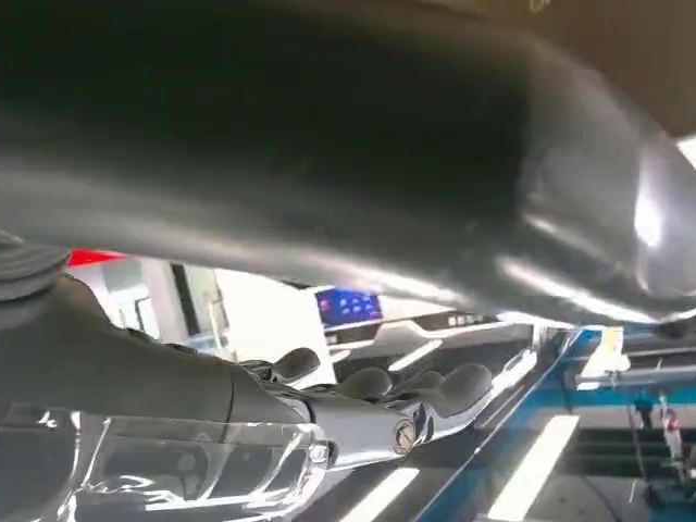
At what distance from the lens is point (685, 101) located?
22.6 cm

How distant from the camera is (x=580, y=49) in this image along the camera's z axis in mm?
267

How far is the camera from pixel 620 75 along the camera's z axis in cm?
24.9

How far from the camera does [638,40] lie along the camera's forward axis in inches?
9.69

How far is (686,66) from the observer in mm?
229
